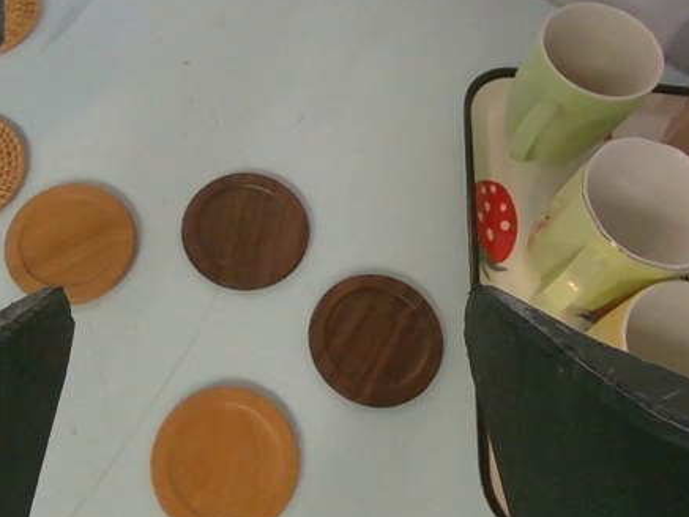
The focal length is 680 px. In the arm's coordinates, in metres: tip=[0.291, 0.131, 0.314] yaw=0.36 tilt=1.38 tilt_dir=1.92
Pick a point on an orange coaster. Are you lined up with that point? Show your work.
Orange coaster: at (223, 462)
Where the gripper would land if lowered straight down: (245, 482)
Offset right in the image ≈ -0.014 m
Offset up in the image ≈ 0.011 m
Image right, in the arm's axes = (cos(yaw), sin(yaw)) = (cos(0.36), sin(0.36)) = (0.936, 0.352)
Image up, in the arm's axes = (-sin(yaw), cos(yaw)) = (-0.352, 0.936)
Move = offset right × image right + offset up × image up = -0.014 × (0.936, 0.352) + 0.011 × (-0.352, 0.936) = (-0.017, 0.005) m
New position = tip + move = (0.291, 0.131) + (-0.017, 0.005) = (0.274, 0.136) m
Distance to move = √((-0.017)² + 0.005²) = 0.018 m
Lined up (within 0.02 m)? 0.018 < 0.02, so yes
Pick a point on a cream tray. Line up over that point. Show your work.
Cream tray: at (492, 219)
Where the gripper would land if lowered straight down: (245, 482)
Offset right in the image ≈ 0.176 m
Offset up in the image ≈ 0.182 m
Image right, in the arm's axes = (cos(yaw), sin(yaw)) = (cos(0.36), sin(0.36)) = (0.936, 0.352)
Image up, in the arm's axes = (-sin(yaw), cos(yaw)) = (-0.352, 0.936)
Move = offset right × image right + offset up × image up = 0.176 × (0.936, 0.352) + 0.182 × (-0.352, 0.936) = (0.101, 0.232) m
New position = tip + move = (0.291, 0.131) + (0.101, 0.232) = (0.392, 0.363) m
Distance to move = √(0.101² + 0.232²) = 0.253 m
Already lined up (within 0.02 m)? 0.253 ≥ 0.02, so no
